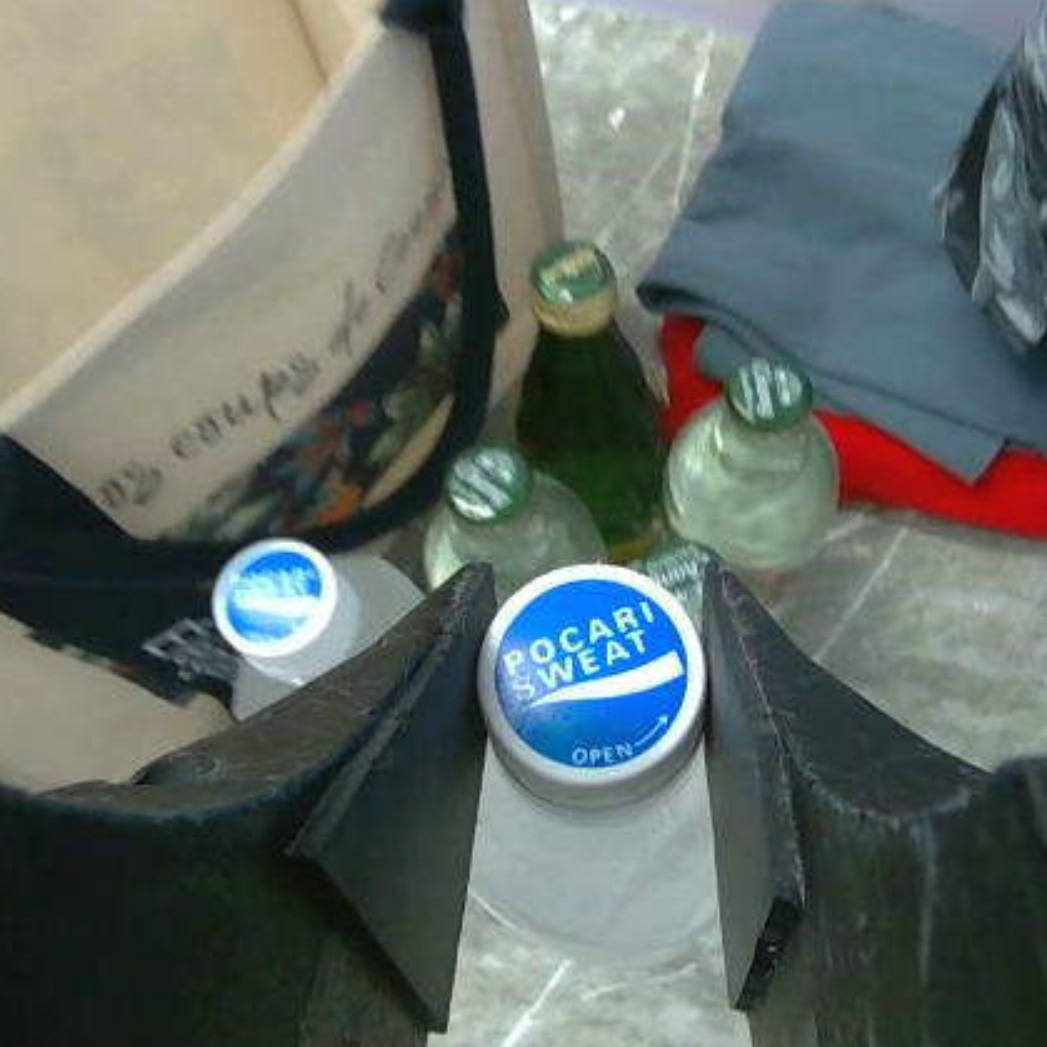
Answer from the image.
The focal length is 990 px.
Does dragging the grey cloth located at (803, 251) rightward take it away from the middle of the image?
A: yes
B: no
A
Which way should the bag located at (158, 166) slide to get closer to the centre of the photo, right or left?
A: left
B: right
B
